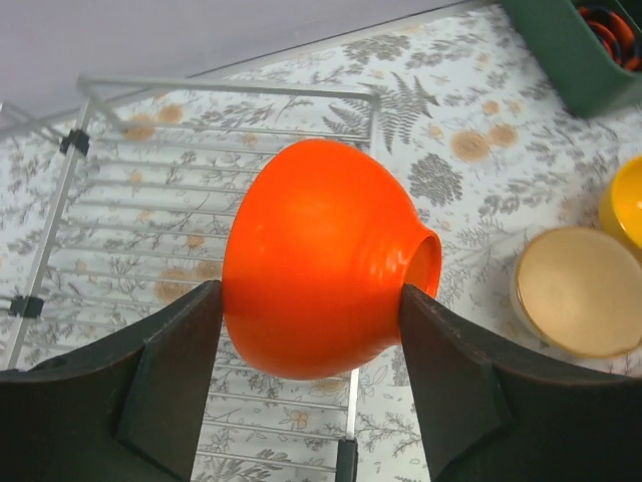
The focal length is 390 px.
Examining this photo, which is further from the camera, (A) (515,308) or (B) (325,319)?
(A) (515,308)

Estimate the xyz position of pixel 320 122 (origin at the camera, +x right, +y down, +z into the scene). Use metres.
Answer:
(0.009, -0.143, 0.457)

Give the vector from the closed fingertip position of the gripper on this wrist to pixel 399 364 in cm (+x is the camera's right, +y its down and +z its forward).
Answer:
(8.4, 9.6, 22.7)

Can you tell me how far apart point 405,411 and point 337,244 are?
11.30 inches

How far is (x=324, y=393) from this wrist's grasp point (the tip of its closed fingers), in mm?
254

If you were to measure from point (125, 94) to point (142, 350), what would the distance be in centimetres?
47.9

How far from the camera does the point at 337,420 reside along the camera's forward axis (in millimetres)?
365

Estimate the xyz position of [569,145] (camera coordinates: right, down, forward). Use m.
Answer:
(0.285, -0.111, 0.432)

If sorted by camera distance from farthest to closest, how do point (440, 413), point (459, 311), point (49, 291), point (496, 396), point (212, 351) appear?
point (49, 291) > point (459, 311) > point (212, 351) > point (440, 413) > point (496, 396)

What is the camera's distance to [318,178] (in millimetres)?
143

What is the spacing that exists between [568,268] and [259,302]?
35.7 centimetres

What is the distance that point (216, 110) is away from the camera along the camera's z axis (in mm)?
469

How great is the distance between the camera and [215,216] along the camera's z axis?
16.94 inches

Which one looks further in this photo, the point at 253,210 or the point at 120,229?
the point at 120,229

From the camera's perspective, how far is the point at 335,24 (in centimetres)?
49.7

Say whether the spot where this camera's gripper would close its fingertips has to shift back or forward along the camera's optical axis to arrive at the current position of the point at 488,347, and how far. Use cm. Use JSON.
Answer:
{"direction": "back", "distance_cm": 6.5}

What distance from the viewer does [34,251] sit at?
1.409 ft

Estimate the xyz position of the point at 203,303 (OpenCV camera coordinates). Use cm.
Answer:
(-3.5, 1.9, 12.5)

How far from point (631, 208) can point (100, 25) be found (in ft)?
1.882

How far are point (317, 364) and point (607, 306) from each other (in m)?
0.335

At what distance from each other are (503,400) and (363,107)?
437 millimetres

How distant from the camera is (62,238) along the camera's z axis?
434mm

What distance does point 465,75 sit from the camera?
46.6cm

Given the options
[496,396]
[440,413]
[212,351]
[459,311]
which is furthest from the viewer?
[459,311]

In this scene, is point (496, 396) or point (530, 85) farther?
point (530, 85)

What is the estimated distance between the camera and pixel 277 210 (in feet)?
0.449

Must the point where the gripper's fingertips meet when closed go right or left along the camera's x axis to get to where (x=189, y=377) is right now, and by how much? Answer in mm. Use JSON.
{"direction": "left", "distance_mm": 34}
